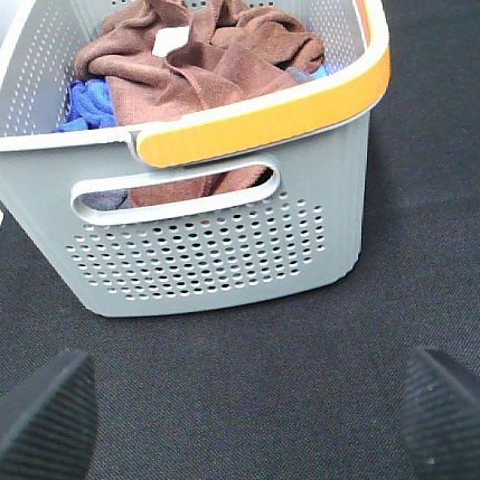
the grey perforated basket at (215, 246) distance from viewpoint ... 36.4cm
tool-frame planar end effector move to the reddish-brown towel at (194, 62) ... left by 4.2cm and up by 4.9cm
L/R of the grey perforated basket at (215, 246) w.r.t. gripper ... left
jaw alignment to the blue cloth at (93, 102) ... left by 13.2cm and up by 1.5cm
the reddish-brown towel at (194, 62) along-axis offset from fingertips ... 42.3cm
